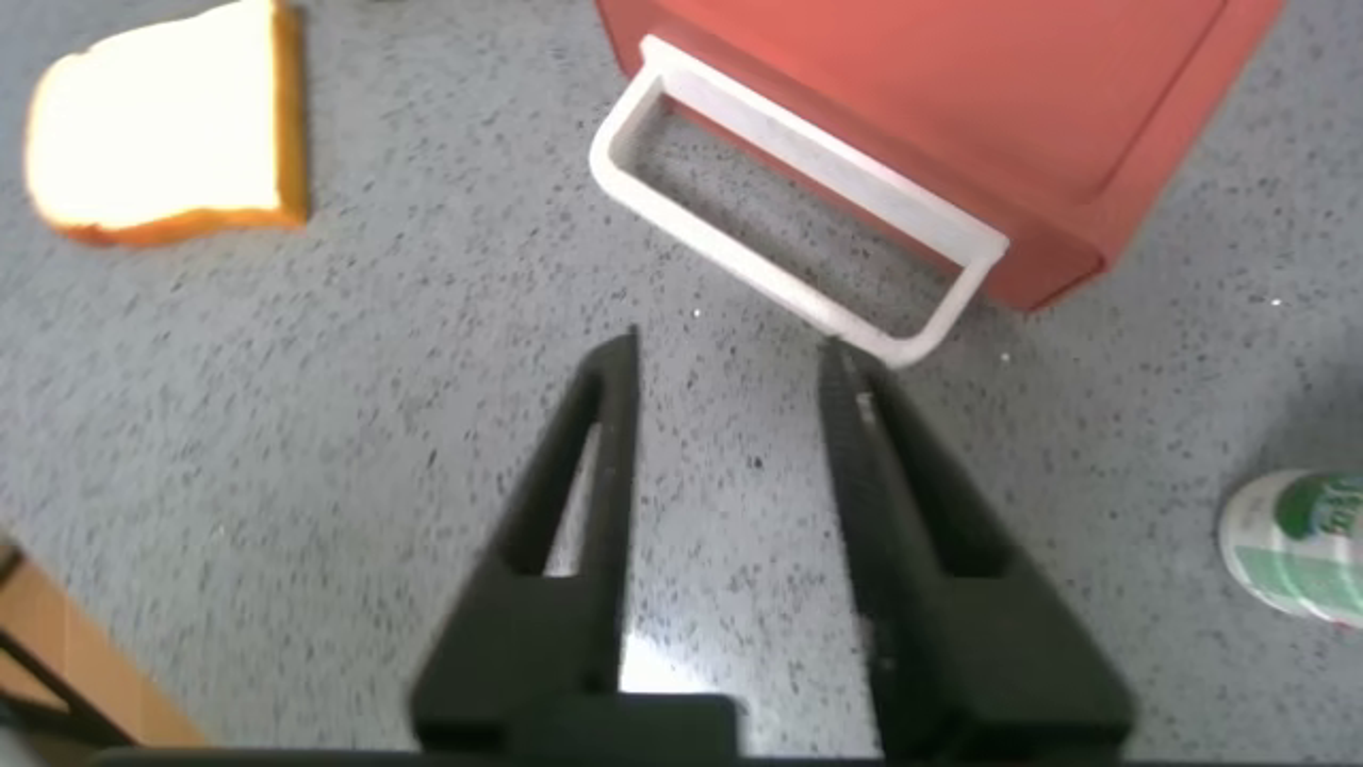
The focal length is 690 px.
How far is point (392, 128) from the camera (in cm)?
32.6
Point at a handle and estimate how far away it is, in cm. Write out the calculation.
Position in the image: (769, 126)
Endpoints: (612, 109), (961, 310)
Size in pixels = √((961 - 612)² + (310 - 109)²) = 403 px
True size ≈ 14.8 cm
Depth = focal length × true size / size in pixels = 690 × 14.8 / 403 = 25.3 cm
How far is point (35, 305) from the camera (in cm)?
33.9
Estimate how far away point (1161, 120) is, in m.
0.203
